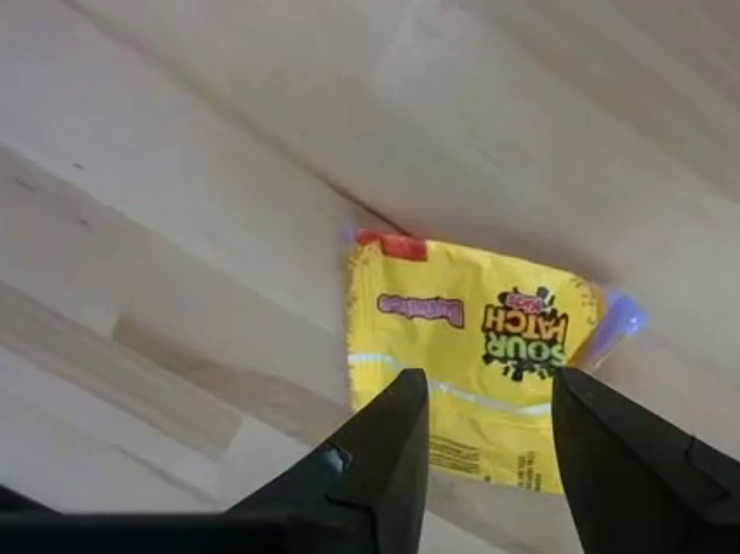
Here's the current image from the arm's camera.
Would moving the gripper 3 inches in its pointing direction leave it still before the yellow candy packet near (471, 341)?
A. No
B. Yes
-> A
